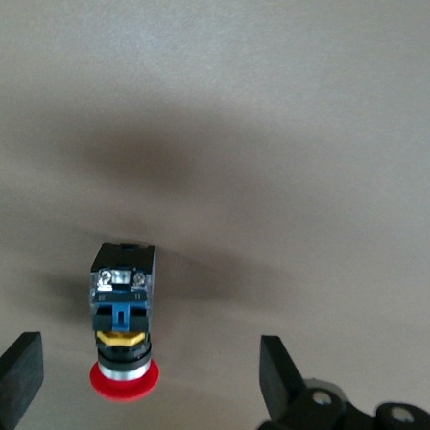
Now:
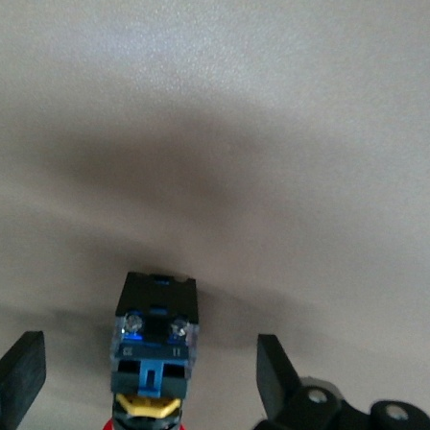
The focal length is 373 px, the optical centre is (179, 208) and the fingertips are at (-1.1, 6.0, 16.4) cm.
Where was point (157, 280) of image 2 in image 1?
[125, 247]
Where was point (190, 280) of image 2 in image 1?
[150, 246]
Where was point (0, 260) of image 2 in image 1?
[5, 240]
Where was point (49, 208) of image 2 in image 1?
[42, 196]
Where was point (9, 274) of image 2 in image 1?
[12, 251]
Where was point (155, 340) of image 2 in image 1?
[122, 288]
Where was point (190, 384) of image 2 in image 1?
[151, 321]
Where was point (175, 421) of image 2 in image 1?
[143, 351]
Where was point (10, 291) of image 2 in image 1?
[14, 264]
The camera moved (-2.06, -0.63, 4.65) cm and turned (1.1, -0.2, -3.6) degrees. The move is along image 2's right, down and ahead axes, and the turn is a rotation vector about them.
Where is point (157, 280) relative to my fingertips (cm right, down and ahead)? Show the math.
Match in image 1: (125, 247)
Lens distortion: small
Without the rotation = (125, 247) rotated by (-1.1, 0.2, 3.6) degrees = (124, 251)
Parallax in x = 124 - 157 = -33 px
Pixels from centre = 124 - 179 = -55 px
Depth = (focal length * move right - pixels from centre * move ahead) / parallax = (373 * (-2.06) - (-55) * 4.65) / (-33) = (-768.38 - (-255.75)) / (-33) = -512.63 / (-33) = 15.5 cm
Right of the camera = (x - centre x) * depth / focal length = (157 - 179) * 15.5 / 373 = -0.9 cm
Down from the camera = (y - centre y) * depth / focal length = (280 - 208) * 15.5 / 373 = 3.0 cm
Offset = (right, down, depth) - fingertips = (-0.9, 3.0, 15.5) - (-1.1, 6.0, 16.4) = (0.2, -3.0, -0.9) cm
Between the fingers? no
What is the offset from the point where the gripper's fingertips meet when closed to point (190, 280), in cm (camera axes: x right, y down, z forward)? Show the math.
Match in image 1: (150, 246)
Lens distortion: small
Without the rotation = (150, 246) rotated by (-1.1, 0.2, 3.6) degrees = (149, 251)
Parallax in x = 149 - 190 = -41 px
Pixels from centre = 149 - 179 = -30 px
Depth = (focal length * move right - pixels from centre * move ahead) / parallax = (373 * (-2.06) - (-30) * 4.65) / (-41) = (-768.38 - (-139.5)) / (-41) = -628.88 / (-41) = 15.3 cm
Right of the camera = (x - centre x) * depth / focal length = (190 - 179) * 15.3 / 373 = 0.5 cm
Down from the camera = (y - centre y) * depth / focal length = (280 - 208) * 15.3 / 373 = 3.0 cm
Offset = (right, down, depth) - fingertips = (0.5, 3.0, 15.3) - (-1.1, 6.0, 16.4) = (1.6, -3.0, -1.1) cm
Between the fingers? no
